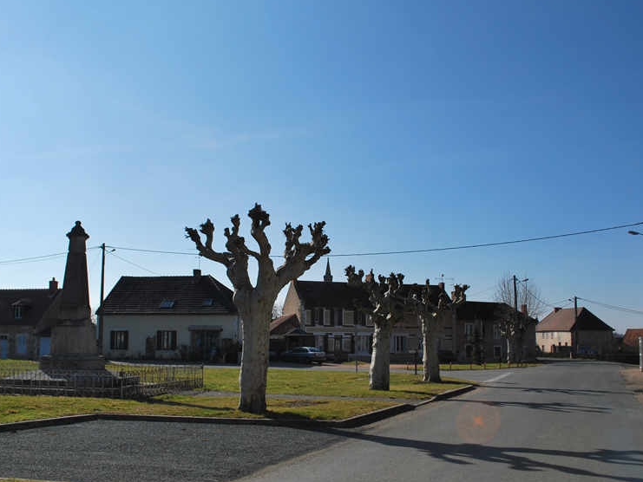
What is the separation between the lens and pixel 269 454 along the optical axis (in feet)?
31.4

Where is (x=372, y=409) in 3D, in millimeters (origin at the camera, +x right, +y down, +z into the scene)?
(1259, 4196, 15309)

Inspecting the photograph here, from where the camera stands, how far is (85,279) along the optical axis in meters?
20.4

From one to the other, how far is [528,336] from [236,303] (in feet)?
216

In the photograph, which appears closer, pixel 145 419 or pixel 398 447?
pixel 398 447

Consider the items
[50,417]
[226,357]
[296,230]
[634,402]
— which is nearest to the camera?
[50,417]

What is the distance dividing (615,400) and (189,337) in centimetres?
3512

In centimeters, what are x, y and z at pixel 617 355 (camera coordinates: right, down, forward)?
(3112, 1221, 6715)

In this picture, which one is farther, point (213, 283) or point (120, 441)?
point (213, 283)

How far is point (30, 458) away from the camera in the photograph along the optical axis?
339 inches

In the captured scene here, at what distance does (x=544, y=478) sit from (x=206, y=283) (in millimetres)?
45400

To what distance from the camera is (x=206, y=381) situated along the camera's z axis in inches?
956

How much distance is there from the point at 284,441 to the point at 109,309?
146 ft

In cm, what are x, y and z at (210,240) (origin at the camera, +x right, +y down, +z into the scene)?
(-275, -1, 1508)

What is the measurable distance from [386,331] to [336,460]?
14.1m

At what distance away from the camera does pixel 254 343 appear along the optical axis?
14210 mm

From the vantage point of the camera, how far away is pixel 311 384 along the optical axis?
24923 millimetres

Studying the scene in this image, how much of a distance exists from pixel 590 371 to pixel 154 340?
32.7m

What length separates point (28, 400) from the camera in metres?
15.5

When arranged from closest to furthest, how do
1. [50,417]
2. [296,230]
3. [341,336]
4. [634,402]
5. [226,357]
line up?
[50,417]
[296,230]
[634,402]
[226,357]
[341,336]

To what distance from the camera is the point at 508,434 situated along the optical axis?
1241 centimetres

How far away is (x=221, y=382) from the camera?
945 inches

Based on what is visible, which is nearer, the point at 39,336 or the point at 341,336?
the point at 39,336
